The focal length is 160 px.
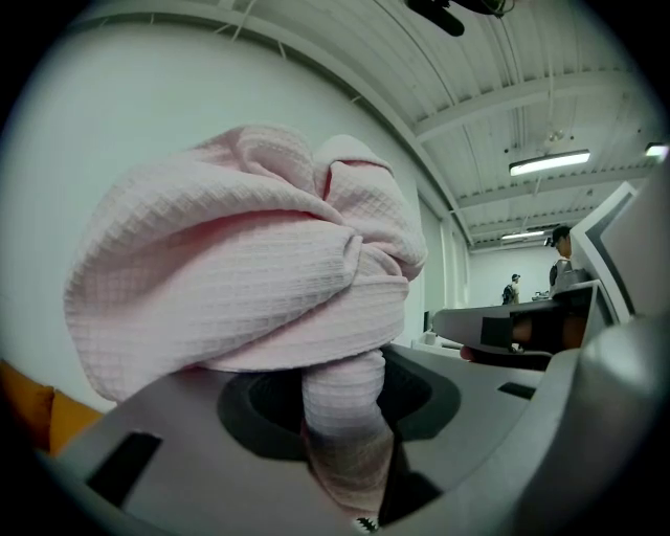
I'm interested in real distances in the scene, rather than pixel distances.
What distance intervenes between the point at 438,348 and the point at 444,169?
2.25m

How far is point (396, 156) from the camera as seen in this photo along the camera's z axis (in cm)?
125.8

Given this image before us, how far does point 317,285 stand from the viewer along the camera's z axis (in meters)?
0.07

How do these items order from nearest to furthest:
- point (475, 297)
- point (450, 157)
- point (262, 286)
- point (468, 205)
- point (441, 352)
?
1. point (262, 286)
2. point (441, 352)
3. point (450, 157)
4. point (468, 205)
5. point (475, 297)

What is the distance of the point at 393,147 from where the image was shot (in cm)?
125.2

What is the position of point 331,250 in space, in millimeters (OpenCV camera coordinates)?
(-3, -7, 72)

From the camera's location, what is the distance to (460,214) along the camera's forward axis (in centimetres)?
257.0

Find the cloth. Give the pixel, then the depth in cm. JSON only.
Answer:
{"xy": [242, 282], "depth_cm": 5.7}

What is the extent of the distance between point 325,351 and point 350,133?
1.20m

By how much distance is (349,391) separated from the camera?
60mm

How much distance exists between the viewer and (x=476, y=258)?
351.4cm

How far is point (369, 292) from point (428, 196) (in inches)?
101.84

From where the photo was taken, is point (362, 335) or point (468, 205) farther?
point (468, 205)

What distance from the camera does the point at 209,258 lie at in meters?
0.06

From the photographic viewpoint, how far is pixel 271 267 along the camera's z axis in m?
0.06

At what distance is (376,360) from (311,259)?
0.187ft

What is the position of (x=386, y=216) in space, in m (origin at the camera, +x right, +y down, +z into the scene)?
(0.033, -0.032, 0.097)

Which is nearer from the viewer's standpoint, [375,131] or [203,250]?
[203,250]
